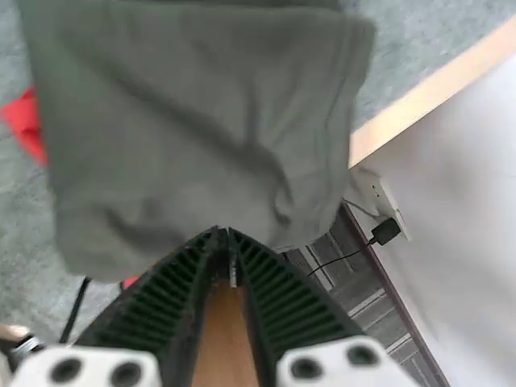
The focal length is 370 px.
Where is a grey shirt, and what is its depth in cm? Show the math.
Pixel: (201, 121)
Endpoints: (44, 141), (348, 141)
Apparent size = 348 − 44 = 304 px
True size ≈ 18.7 cm
Depth = focal length × true size ÷ apparent size = 370 × 18.7 ÷ 304 = 22.8 cm
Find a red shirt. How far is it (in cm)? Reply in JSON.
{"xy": [24, 124], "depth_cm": 20.4}
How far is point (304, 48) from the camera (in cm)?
22.3
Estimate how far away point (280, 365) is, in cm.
7.5
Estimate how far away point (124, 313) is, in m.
0.090
